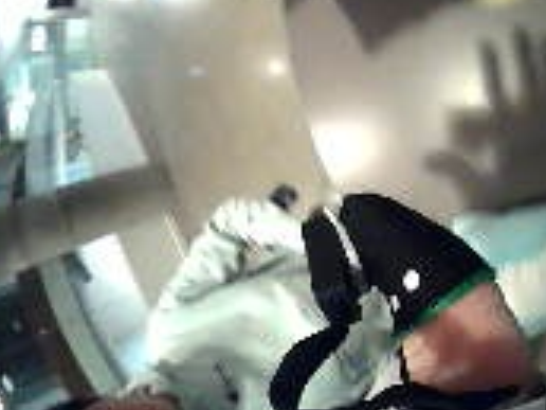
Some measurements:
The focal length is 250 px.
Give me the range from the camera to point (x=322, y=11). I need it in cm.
23 centimeters

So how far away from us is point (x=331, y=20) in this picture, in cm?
23 centimeters

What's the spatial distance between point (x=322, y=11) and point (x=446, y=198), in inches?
10 inches

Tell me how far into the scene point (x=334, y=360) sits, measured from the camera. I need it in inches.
15 inches

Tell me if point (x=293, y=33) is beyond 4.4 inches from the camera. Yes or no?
Yes

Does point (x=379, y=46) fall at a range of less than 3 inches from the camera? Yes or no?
No

